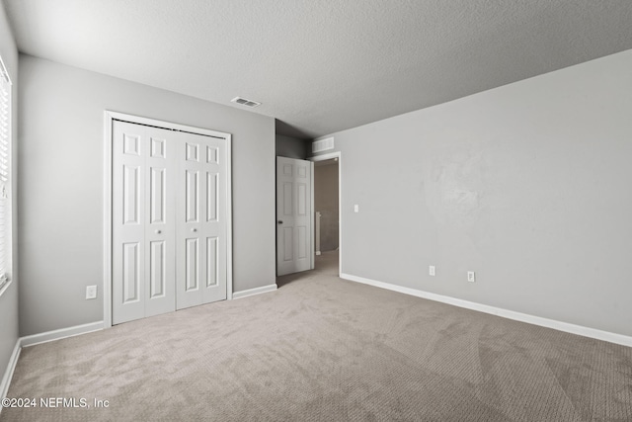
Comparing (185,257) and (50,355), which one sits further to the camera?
(185,257)

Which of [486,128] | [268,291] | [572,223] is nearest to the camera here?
[572,223]

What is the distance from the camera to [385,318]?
3.08 meters

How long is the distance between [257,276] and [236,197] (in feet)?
3.78

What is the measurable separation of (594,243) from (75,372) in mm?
4425

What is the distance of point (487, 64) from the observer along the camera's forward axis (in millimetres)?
2697

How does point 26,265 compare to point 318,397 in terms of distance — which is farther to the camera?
point 26,265

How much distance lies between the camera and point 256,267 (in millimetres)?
4070

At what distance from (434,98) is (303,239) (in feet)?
10.7

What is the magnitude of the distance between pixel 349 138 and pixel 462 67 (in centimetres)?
230

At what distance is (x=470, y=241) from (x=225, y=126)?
3.40 meters

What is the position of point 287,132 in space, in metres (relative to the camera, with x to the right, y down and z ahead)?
(-0.50, -1.40, 5.15)

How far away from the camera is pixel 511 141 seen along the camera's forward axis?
3.12m

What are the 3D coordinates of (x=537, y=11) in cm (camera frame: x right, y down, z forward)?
(152, -137, 197)

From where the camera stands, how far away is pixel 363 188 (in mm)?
4656

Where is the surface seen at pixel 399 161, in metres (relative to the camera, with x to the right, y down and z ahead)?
(1.21, -0.72, 4.18)

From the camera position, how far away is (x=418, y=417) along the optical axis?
1.62 meters

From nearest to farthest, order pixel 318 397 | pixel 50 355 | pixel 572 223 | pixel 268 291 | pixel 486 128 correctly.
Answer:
pixel 318 397
pixel 50 355
pixel 572 223
pixel 486 128
pixel 268 291

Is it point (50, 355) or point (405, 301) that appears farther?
point (405, 301)

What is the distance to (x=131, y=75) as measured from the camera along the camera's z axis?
290 centimetres

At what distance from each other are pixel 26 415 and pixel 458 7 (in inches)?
145

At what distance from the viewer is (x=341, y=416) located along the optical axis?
1627mm

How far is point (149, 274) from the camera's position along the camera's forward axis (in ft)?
10.4
